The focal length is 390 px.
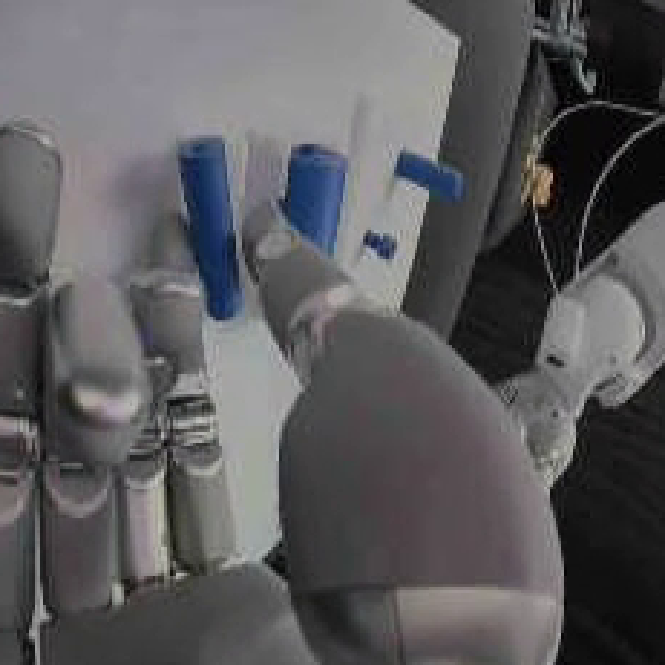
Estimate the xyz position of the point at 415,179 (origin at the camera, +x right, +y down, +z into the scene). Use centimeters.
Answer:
(5.8, -8.0, 25.3)

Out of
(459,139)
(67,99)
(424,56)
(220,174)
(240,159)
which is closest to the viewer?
(67,99)

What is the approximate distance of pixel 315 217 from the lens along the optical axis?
0.152m

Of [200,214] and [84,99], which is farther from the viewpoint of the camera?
[200,214]

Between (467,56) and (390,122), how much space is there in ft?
0.584

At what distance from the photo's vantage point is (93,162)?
0.096 m

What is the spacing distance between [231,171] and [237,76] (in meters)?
0.030

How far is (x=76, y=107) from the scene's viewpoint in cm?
8.6

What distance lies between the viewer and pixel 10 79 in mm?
67

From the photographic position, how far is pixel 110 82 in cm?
9.1

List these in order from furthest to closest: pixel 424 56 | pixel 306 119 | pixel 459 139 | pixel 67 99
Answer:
1. pixel 459 139
2. pixel 424 56
3. pixel 306 119
4. pixel 67 99

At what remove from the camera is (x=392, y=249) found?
0.249 metres

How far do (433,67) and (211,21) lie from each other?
0.696 feet

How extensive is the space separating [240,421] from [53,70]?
0.571 ft

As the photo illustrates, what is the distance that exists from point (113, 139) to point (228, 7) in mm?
57

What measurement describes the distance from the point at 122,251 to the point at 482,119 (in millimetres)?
464

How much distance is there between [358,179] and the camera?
22.4 centimetres

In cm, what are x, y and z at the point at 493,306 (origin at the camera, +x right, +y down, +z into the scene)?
(111.9, -14.3, 262.5)

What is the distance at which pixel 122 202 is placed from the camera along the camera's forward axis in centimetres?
11.0

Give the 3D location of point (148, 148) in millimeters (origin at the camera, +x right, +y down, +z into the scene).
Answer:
(-57, -49, 110)

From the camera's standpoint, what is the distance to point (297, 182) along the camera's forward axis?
14.6 centimetres

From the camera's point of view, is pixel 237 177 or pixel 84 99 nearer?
pixel 84 99
